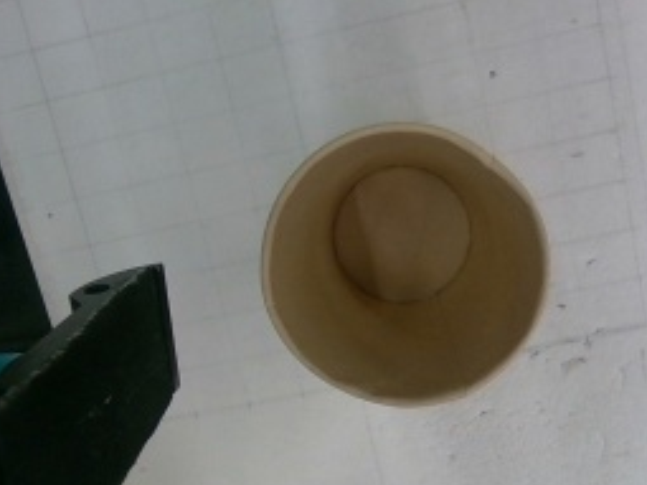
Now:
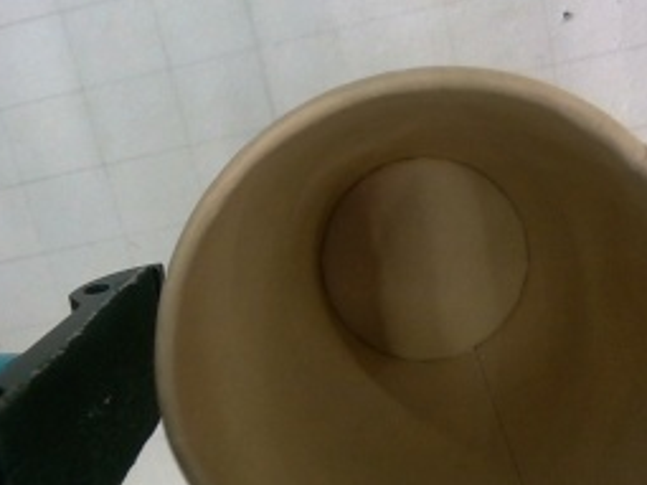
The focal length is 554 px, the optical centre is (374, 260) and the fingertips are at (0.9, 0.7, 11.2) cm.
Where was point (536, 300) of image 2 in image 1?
[476, 258]
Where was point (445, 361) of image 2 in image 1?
[417, 302]
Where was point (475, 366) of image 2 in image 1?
[436, 305]
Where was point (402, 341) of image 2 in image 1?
[389, 290]
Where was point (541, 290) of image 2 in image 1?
[477, 251]
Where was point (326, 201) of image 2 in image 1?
[335, 199]
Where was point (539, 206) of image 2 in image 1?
[472, 196]
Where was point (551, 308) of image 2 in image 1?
[481, 260]
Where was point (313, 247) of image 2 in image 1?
[328, 226]
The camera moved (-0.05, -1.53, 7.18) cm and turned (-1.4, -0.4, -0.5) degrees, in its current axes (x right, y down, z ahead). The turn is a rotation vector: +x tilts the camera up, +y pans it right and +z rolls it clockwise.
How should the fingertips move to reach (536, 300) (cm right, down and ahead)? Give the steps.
Same point in image 1: (476, 258)
Lens distortion: small
With the camera's turn undone = (476, 258) rotated by (1.4, 0.4, 0.5) degrees = (480, 245)
Shift in x = 480 - 536 = -56 px
Pixels from centre = 480 - 374 = 106 px
Depth = (focal length * move right - pixels from centre * move ahead) / shift = (554 * (-0.05) - 106 * 7.18) / (-56) = (-27.7 - 761.08) / (-56) = -788.78 / (-56) = 14.1 cm
Right of the camera = (x - centre x) * depth / focal length = (536 - 374) * 14.1 / 554 = 4.1 cm
Down from the camera = (y - centre y) * depth / focal length = (300 - 260) * 14.1 / 554 = 1.0 cm
Offset = (right, down, depth) - fingertips = (4.1, 1.0, 14.1) - (0.9, 0.7, 11.2) = (3.2, 0.3, 2.9) cm
If I closed now, would that point be between the fingertips? no
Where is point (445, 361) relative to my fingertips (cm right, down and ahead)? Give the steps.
Same point in image 1: (417, 302)
Lens distortion: small
With the camera's turn undone = (417, 302) rotated by (1.4, 0.4, 0.5) degrees = (421, 289)
Shift in y = 289 - 361 = -72 px
Pixels from centre = 289 - 260 = 29 px
Depth = (focal length * move down - pixels from centre * move ahead) / shift = (554 * (-1.53) - 29 * 7.18) / (-72) = (-847.62 - 208.22) / (-72) = -1055.84 / (-72) = 14.7 cm
Right of the camera = (x - centre x) * depth / focal length = (445 - 374) * 14.7 / 554 = 1.9 cm
Down from the camera = (y - centre y) * depth / focal length = (361 - 260) * 14.7 / 554 = 2.7 cm
Offset = (right, down, depth) - fingertips = (1.9, 2.7, 14.7) - (0.9, 0.7, 11.2) = (1.0, 2.0, 3.5) cm
If I closed now, would that point be between the fingertips? no
